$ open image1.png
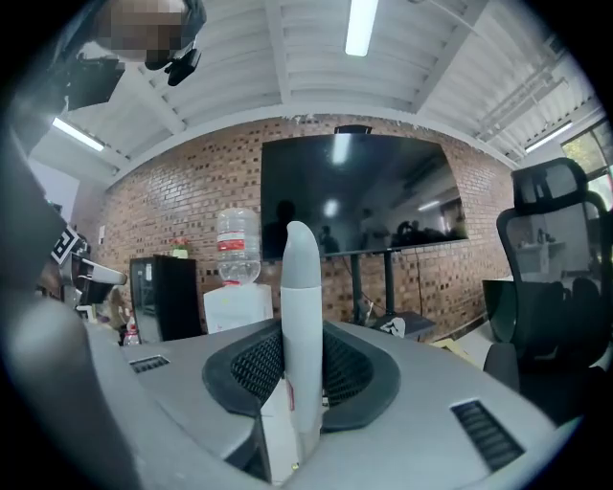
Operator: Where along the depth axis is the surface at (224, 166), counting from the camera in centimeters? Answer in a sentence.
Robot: That's 120.2 cm.
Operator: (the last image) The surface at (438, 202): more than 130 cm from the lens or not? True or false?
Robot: False
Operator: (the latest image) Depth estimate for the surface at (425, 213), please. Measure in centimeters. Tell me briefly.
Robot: Maybe 68.0 cm.
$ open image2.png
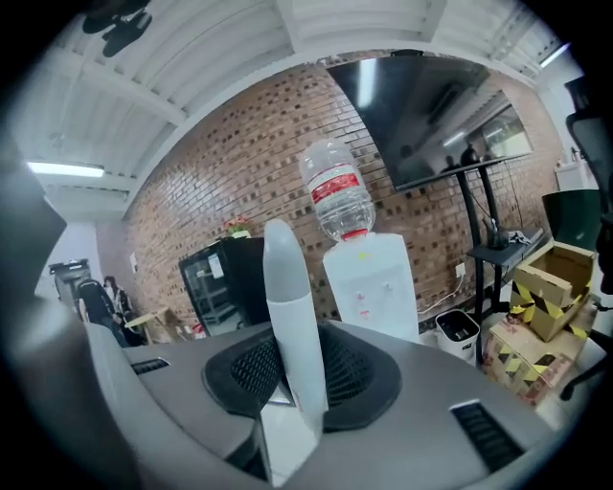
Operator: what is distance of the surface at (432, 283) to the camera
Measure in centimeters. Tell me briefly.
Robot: Close to 81.2 cm.
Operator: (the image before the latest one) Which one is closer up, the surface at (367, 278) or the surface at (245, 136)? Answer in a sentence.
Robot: The nearer one is the surface at (367, 278).
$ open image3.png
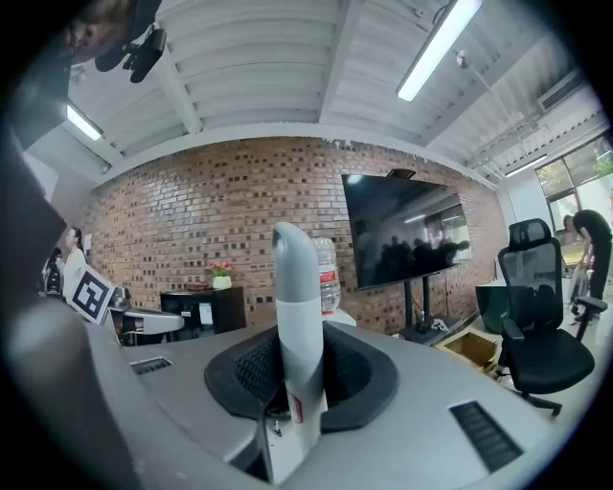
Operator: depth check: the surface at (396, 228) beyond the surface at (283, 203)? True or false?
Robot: False
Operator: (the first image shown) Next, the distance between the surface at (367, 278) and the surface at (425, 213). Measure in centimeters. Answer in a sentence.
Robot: I get 62.5 cm.
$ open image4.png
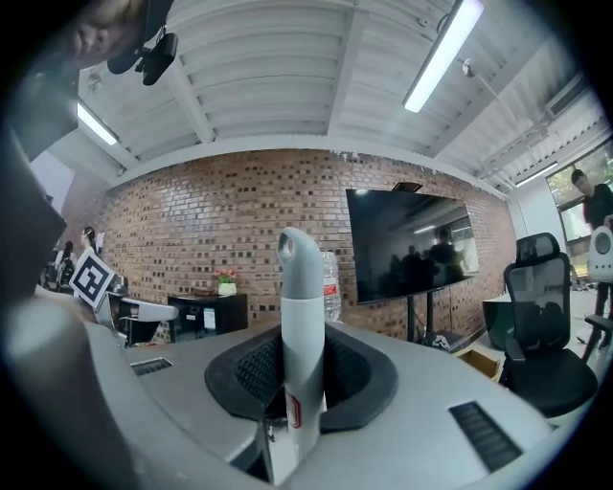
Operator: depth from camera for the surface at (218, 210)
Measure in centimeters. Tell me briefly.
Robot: 122.3 cm.
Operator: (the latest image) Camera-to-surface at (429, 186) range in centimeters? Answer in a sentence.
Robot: It's roughly 150.8 cm from the lens.
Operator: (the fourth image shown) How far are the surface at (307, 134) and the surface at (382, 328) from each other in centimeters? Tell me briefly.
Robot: Around 243.7 cm.
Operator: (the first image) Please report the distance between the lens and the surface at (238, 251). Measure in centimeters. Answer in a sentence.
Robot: The camera is 73.9 cm from the surface at (238, 251).
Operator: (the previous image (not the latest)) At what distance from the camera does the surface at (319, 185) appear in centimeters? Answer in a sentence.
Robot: The depth is 128.4 cm.
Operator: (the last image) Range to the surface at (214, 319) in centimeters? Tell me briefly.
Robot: Roughly 64.5 cm from the viewpoint.
